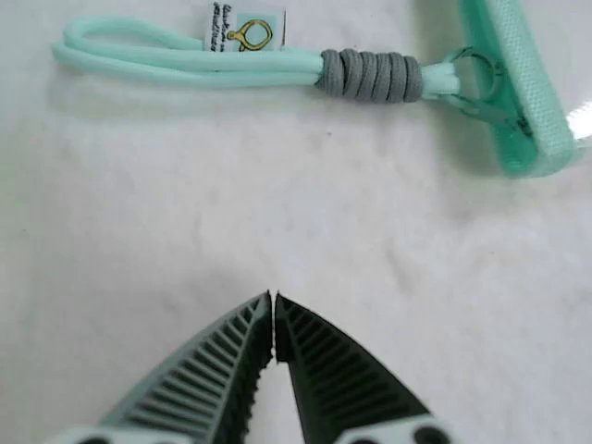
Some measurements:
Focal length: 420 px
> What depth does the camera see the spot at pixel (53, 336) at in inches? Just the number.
6.8
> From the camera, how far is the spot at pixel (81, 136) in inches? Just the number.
7.5
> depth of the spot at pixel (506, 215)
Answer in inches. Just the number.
7.7
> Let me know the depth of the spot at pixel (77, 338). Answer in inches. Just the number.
6.8
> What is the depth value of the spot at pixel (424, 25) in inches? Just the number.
8.2
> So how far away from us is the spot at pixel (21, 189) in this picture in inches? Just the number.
7.2
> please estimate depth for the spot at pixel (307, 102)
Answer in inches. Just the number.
7.8
